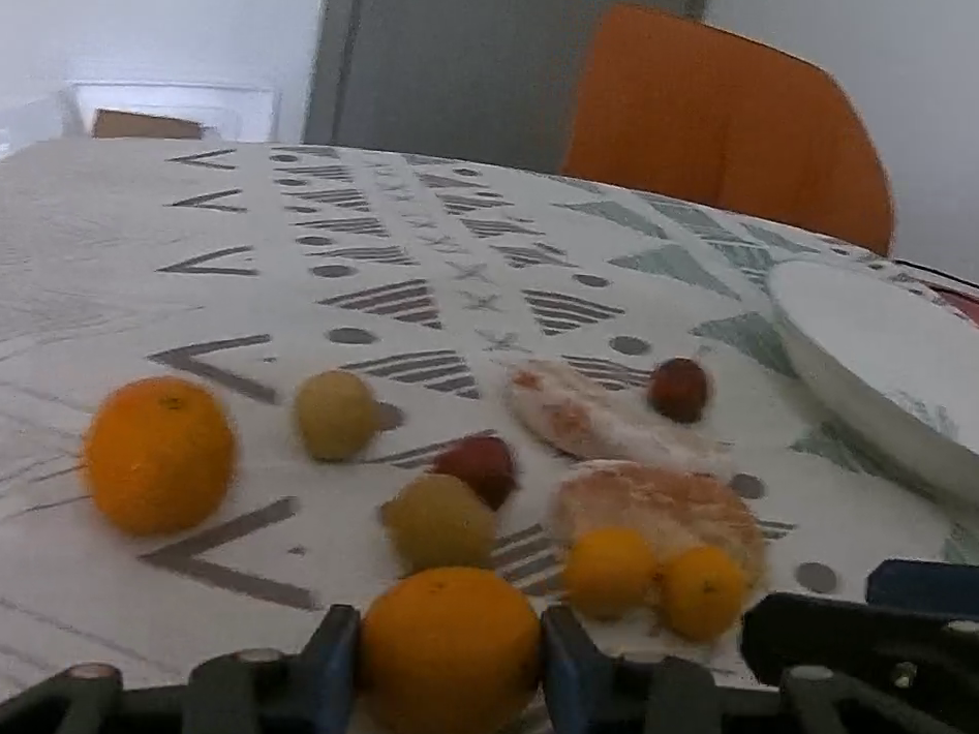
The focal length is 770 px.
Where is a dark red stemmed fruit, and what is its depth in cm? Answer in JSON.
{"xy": [482, 462], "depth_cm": 21.5}
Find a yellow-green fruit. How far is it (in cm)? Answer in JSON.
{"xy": [338, 416], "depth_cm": 22.3}
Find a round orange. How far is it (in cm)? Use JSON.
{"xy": [160, 448], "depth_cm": 17.6}
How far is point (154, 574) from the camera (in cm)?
17.9
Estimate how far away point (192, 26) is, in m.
1.409
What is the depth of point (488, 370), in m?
0.292
